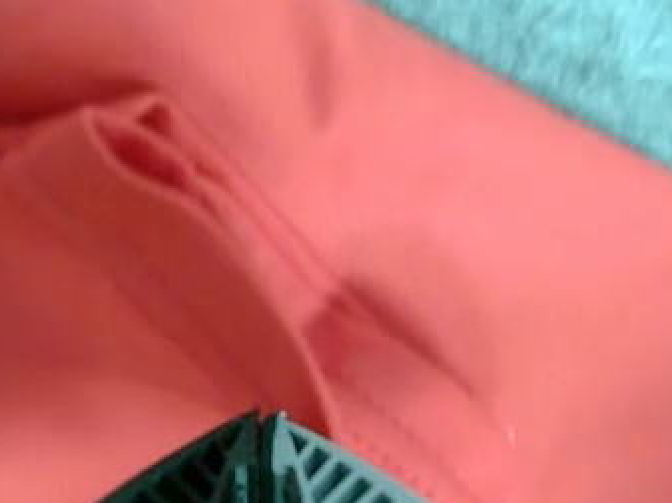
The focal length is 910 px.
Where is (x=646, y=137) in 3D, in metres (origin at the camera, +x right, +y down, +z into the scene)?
(0.058, -0.021, 0.175)

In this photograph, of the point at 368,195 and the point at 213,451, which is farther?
the point at 368,195

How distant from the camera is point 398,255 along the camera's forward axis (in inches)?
6.53

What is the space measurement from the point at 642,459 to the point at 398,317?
57 millimetres

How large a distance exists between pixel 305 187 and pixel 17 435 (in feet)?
0.213

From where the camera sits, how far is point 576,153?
17.3 centimetres

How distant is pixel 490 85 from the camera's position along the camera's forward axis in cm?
17.0

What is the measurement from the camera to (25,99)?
0.502 ft

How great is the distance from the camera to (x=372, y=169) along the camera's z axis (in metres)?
0.166

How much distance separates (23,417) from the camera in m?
0.149

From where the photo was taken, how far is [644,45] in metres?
0.176

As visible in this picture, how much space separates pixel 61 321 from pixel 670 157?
11.5cm

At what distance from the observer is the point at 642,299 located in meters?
0.177

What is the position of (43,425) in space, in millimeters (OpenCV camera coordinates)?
(-49, 29, 149)

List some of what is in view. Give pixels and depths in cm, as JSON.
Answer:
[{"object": "red shirt", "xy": [570, 347], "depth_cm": 17.4}]

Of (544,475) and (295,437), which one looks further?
(544,475)

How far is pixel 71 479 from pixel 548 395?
0.290 feet
